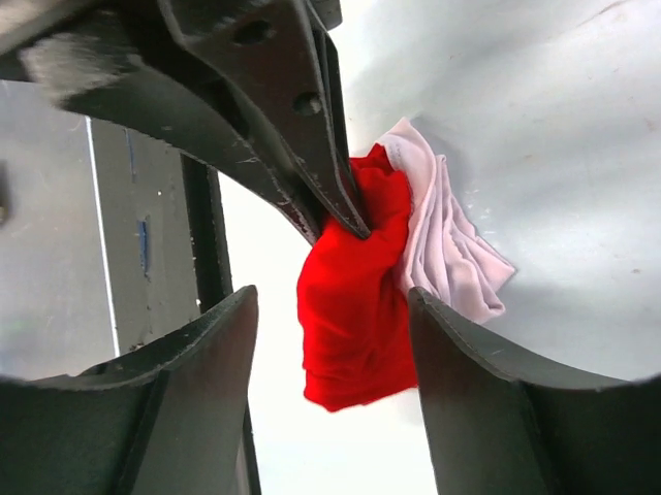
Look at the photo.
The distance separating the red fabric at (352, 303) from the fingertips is 1.2 centimeters.
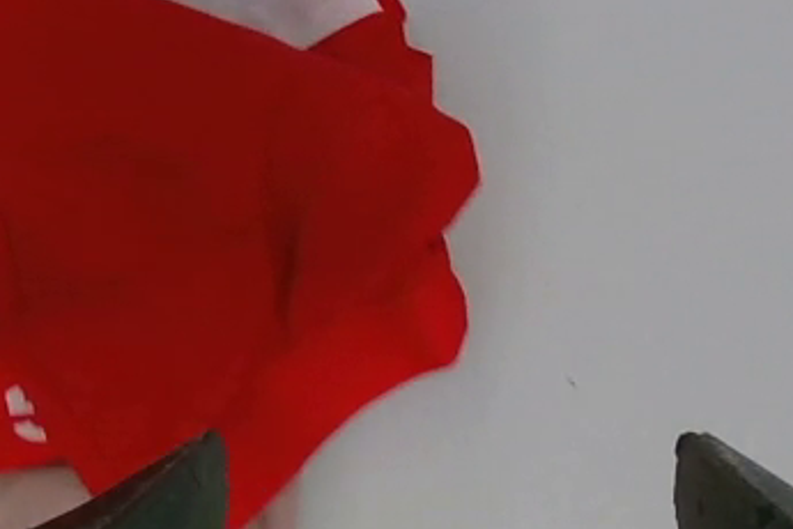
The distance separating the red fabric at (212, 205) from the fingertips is 11.7 centimeters.
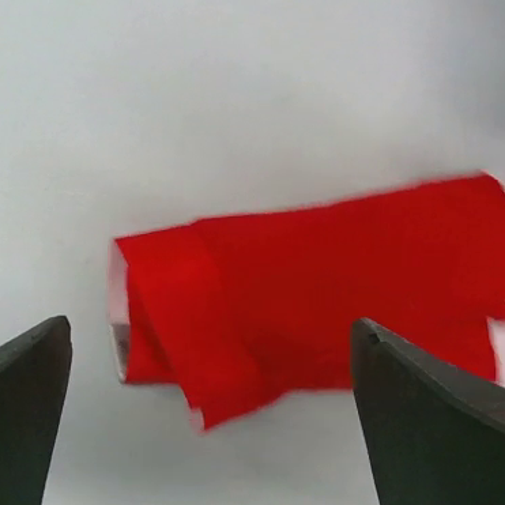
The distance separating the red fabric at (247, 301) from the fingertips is 9.3 centimeters.
